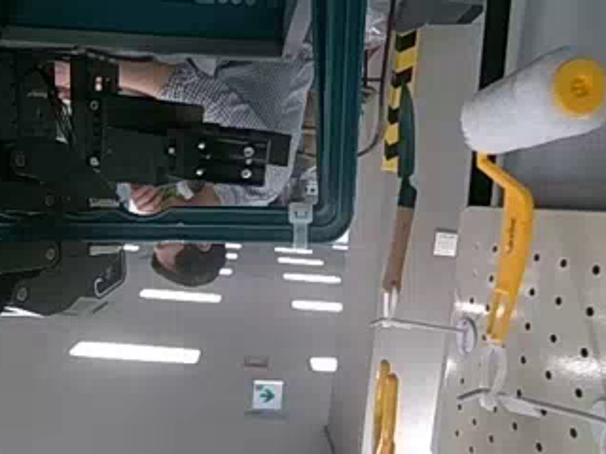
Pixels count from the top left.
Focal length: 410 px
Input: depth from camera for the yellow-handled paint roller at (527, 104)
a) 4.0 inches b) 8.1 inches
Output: b
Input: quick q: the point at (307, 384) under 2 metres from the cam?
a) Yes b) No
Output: b
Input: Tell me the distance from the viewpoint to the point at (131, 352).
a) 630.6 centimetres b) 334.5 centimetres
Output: b
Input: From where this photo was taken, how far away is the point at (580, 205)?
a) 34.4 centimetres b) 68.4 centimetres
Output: a
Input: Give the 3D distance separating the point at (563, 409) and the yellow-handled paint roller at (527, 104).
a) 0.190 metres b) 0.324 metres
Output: a
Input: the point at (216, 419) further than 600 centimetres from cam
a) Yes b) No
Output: b
